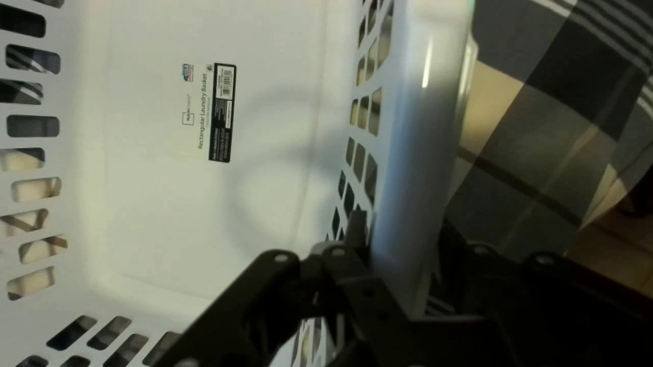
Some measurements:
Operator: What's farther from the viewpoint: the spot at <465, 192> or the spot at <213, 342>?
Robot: Of the spot at <465, 192> and the spot at <213, 342>, the camera is farther from the spot at <465, 192>.
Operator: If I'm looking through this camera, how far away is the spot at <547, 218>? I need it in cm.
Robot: From the viewpoint of this photo, the spot at <547, 218> is 37.0 centimetres away.
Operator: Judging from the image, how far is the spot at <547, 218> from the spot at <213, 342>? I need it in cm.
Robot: In the real scene, the spot at <547, 218> and the spot at <213, 342> are separated by 37.4 centimetres, point to point.
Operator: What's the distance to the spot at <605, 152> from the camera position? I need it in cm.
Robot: The spot at <605, 152> sits 34.7 centimetres from the camera.
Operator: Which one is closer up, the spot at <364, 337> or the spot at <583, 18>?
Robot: Depth-wise, of the spot at <364, 337> and the spot at <583, 18>, the nearer is the spot at <364, 337>.
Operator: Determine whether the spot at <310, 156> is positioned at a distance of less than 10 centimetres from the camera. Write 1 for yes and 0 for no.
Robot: 0
